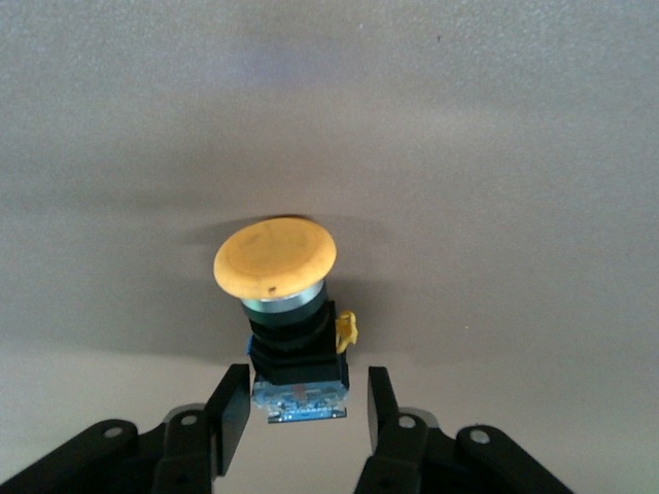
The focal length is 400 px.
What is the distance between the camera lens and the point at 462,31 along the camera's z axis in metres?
0.11

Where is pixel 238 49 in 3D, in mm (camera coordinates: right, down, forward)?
(-26, -56, 110)

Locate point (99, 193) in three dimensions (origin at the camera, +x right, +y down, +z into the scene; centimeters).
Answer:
(-7.9, -1.9, 13.3)

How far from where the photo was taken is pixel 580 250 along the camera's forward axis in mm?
147

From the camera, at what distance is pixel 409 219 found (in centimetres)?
13.9

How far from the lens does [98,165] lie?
0.13 metres

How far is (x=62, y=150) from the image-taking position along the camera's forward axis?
12.5 centimetres

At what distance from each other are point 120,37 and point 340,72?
6.1 centimetres

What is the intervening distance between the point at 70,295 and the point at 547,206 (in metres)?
0.18

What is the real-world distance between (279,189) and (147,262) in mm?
59

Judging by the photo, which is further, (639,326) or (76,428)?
(76,428)

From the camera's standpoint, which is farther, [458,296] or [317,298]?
[458,296]

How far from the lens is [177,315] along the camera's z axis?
6.38 inches

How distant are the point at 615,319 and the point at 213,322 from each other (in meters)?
0.17

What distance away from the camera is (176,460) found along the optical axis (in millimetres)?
91

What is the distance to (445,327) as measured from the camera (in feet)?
0.55

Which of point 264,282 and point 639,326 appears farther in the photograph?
point 639,326

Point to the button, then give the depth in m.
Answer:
(290,328), 0.129 m
